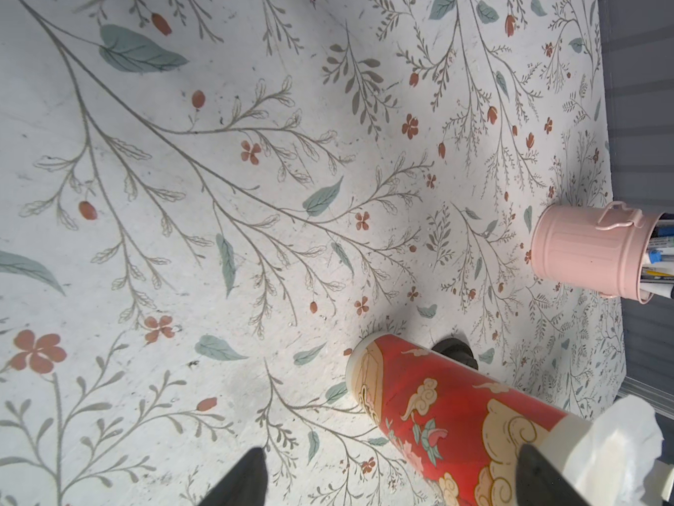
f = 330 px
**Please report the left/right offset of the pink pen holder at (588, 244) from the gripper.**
Right by 21.9 centimeters

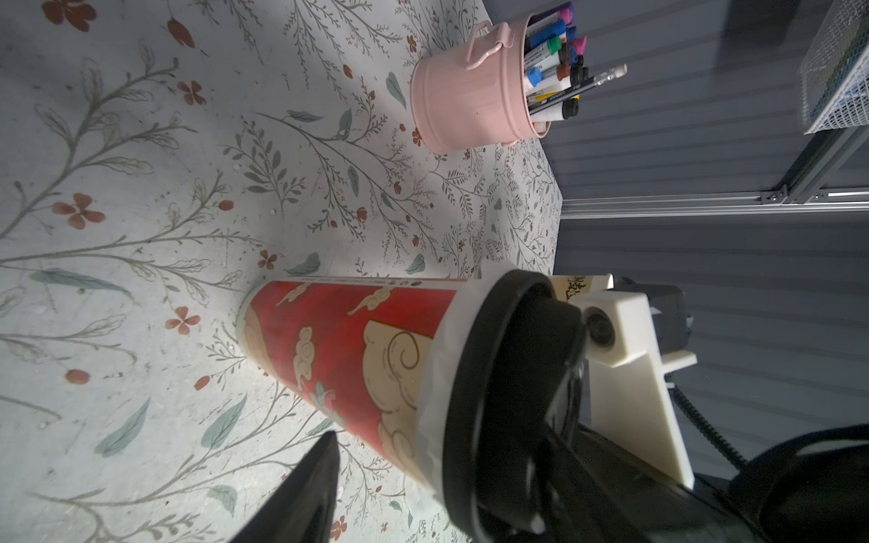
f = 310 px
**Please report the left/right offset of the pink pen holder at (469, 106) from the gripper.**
Right by 3.3 centimeters

